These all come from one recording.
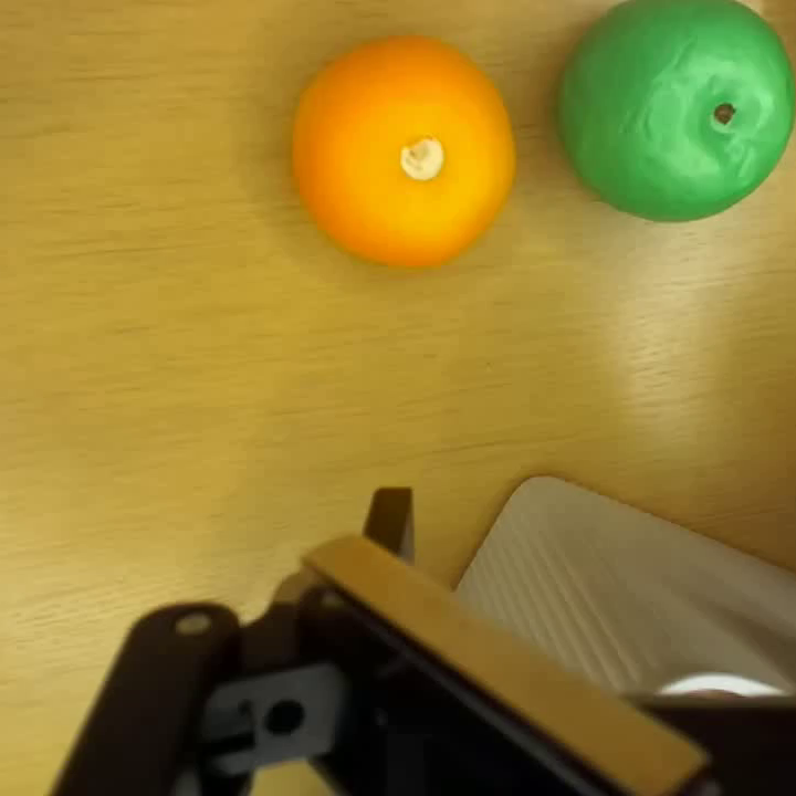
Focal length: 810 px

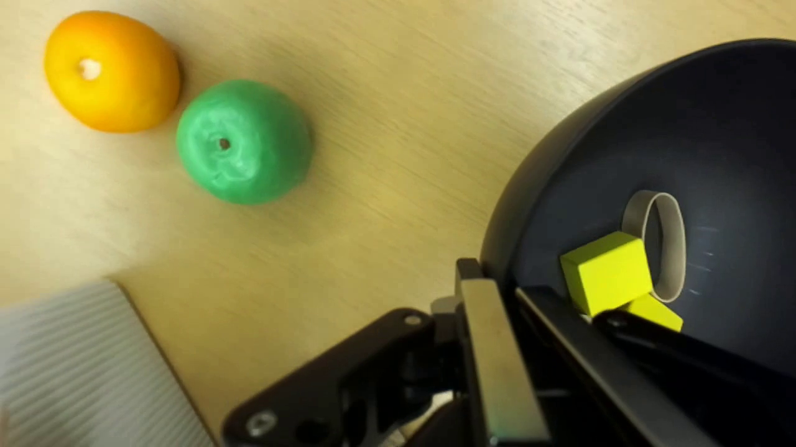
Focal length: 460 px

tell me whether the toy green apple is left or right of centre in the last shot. left
